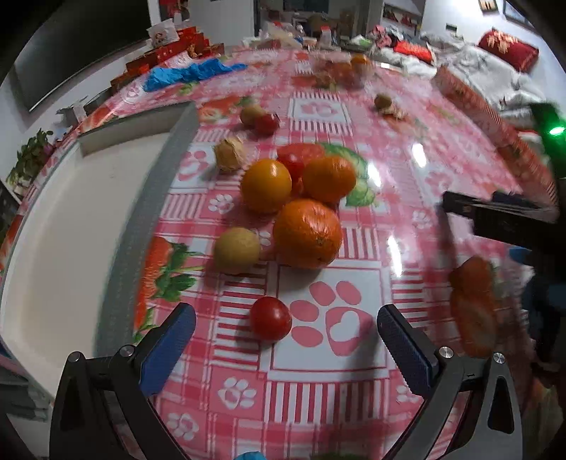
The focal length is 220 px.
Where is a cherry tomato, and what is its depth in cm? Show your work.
Pixel: (270, 317)
Edge pixels: (249, 317), (291, 320)
Span in pixels = √((291 - 249)² + (320 - 317)²) = 42 px
Physical span ≈ 2.0 cm
Distance from the camera = focal length · physical span / span in pixels = 220 · 2.0 / 42 = 10.5 cm
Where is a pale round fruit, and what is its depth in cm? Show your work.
Pixel: (236, 248)
Edge pixels: (233, 274), (239, 227)
Span in pixels = √((239 - 233)² + (274 - 227)²) = 47 px
Physical span ≈ 2.6 cm
Distance from the camera = focal length · physical span / span in pixels = 220 · 2.6 / 47 = 12.2 cm
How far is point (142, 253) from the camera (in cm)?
12.2
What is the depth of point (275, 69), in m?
0.34
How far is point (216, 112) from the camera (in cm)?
23.6
